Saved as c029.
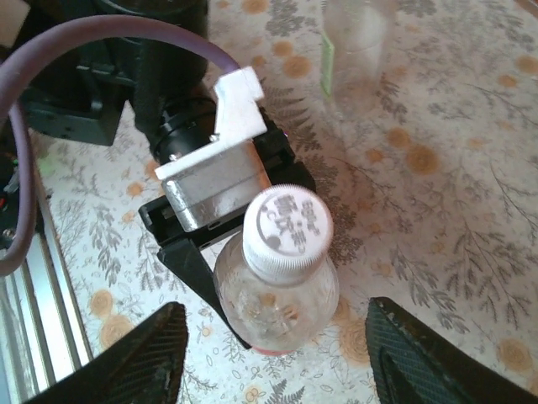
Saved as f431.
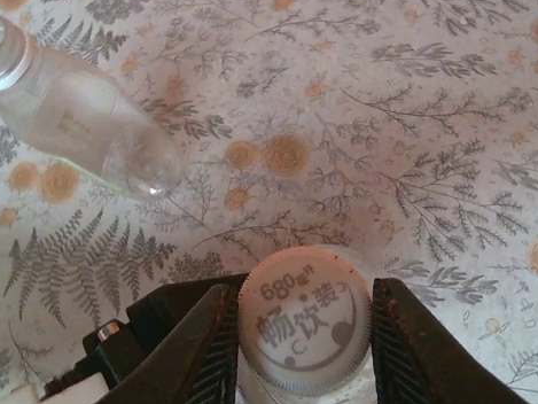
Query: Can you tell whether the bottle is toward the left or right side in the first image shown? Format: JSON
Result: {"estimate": "right"}
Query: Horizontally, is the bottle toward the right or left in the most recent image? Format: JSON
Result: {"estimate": "left"}
